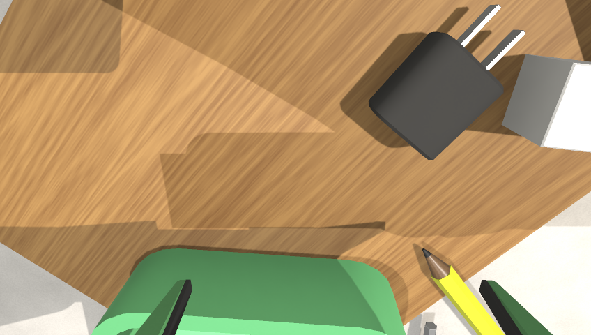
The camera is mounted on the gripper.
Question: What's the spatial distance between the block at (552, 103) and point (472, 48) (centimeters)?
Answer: approx. 3.5 cm

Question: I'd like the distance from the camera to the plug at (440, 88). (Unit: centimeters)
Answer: approx. 12.3 cm

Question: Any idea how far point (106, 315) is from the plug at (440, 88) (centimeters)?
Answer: approx. 15.6 cm

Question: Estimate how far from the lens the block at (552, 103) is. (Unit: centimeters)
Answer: approx. 12.2 cm

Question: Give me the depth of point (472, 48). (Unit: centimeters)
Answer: approx. 14.0 cm

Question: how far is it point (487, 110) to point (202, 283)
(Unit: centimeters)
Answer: approx. 14.1 cm

